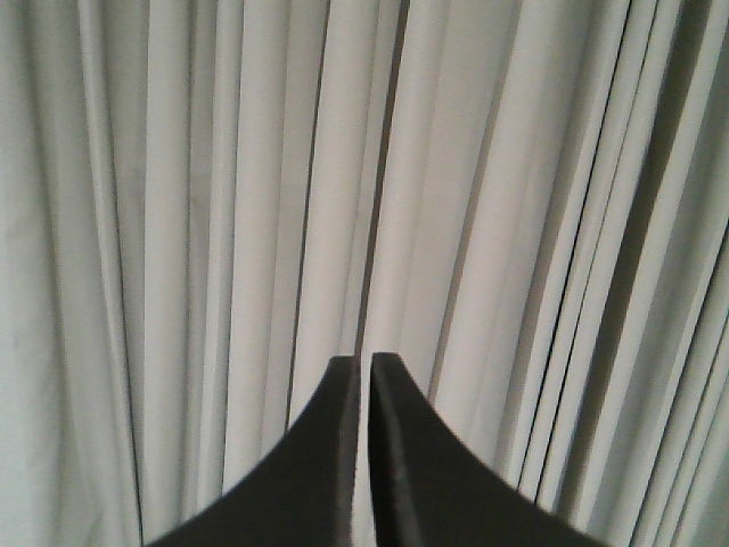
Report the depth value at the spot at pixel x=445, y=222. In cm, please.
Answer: The camera is 88.9 centimeters from the spot at pixel x=445, y=222.
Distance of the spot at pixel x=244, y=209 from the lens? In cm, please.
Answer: Around 82.3 centimeters.
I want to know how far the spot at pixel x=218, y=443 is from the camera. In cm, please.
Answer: Looks like 96.9 centimeters.
